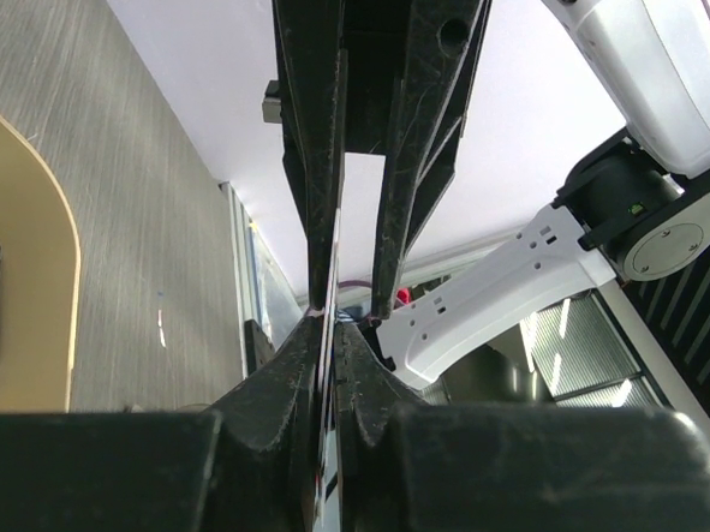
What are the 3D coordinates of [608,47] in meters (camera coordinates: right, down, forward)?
(0.134, -0.116, 0.277)

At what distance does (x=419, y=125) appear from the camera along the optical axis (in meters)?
0.14

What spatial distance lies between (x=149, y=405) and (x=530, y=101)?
57.8 cm

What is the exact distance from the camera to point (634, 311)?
4028mm

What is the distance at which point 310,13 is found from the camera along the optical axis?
0.14 meters

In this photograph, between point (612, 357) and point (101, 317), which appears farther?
point (612, 357)

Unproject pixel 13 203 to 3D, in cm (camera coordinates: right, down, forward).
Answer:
(-13.6, -2.5, 20.0)

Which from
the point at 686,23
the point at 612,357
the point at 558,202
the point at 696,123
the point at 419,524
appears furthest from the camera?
the point at 612,357

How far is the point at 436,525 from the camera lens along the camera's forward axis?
30 millimetres

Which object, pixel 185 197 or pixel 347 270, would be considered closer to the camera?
pixel 185 197

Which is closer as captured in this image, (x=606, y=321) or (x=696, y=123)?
(x=696, y=123)

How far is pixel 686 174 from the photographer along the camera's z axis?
14.08 inches

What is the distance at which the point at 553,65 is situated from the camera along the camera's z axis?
63.1cm

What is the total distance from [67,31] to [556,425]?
1.366 feet

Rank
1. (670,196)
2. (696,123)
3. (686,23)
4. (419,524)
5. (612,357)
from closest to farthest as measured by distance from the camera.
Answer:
(419,524) → (686,23) → (696,123) → (670,196) → (612,357)

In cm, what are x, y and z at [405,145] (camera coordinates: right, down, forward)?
(1.4, -3.4, 14.6)

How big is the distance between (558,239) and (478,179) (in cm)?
35.8

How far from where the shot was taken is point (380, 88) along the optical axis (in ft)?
0.59

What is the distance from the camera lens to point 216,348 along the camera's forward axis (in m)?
0.45

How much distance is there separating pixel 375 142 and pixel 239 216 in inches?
19.67

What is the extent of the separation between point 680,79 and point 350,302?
558mm

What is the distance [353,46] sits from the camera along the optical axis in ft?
0.55

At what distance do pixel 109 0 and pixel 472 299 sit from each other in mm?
419
